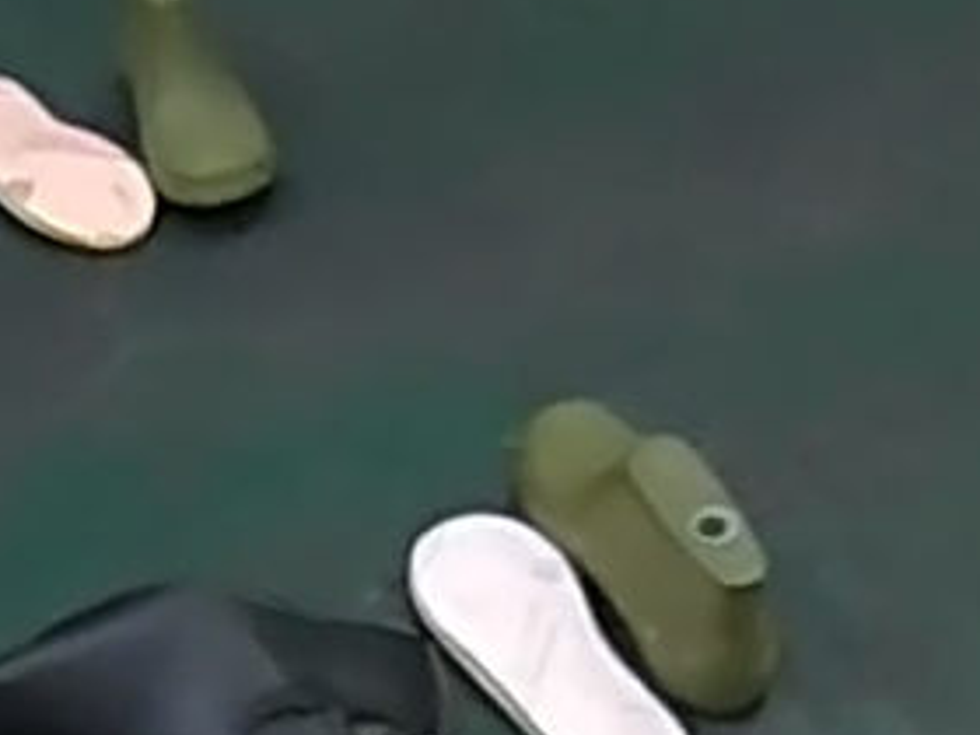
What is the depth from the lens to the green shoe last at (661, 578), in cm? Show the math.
Opposite edges: (545, 407), (763, 698)
Actual span parallel to the image plane ≈ 13.0 cm
Span in the image = √((763 − 545)² + (698 − 407)²) = 364 px
Focal length ≈ 2240 px
Distance from the camera = focal length × actual span ÷ span in the image = 2240 × 13.0 ÷ 364 = 80.0 cm
